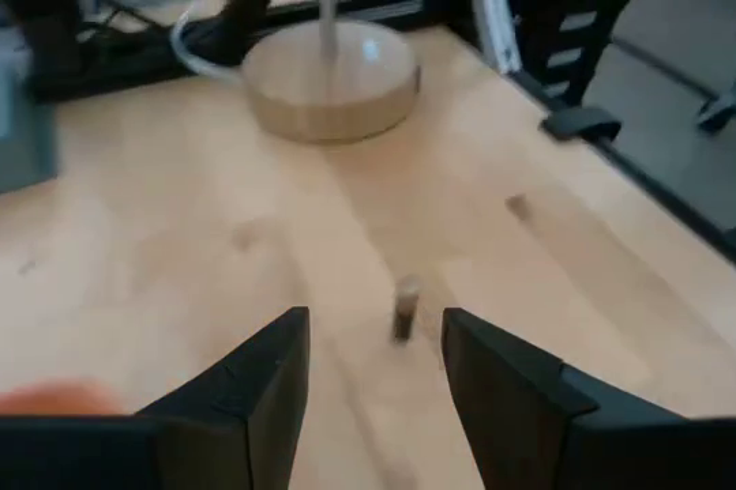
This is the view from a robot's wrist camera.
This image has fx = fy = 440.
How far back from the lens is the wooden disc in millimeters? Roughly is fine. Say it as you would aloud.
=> three hundred twenty-five millimetres
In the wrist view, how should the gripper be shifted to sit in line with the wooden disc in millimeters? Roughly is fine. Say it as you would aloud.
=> left twenty-six millimetres and up forty-nine millimetres
